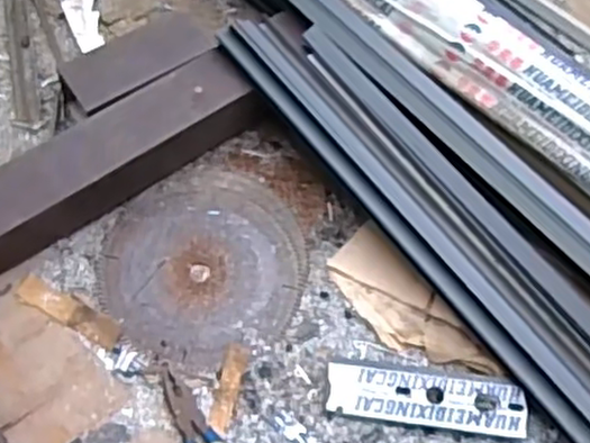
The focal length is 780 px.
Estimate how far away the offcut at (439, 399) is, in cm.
83.9
